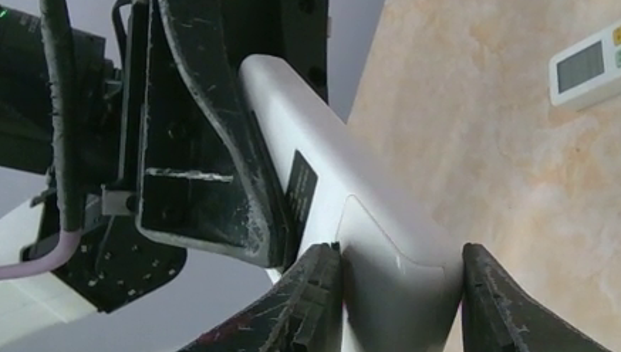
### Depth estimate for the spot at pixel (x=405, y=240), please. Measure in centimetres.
13.1 centimetres

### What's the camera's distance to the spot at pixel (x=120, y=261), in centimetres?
35.2 centimetres

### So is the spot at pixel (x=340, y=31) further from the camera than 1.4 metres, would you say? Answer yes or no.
no

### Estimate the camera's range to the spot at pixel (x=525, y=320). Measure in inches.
3.6 inches

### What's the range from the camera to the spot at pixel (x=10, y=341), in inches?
15.2 inches

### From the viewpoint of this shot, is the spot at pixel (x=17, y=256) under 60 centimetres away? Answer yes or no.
yes

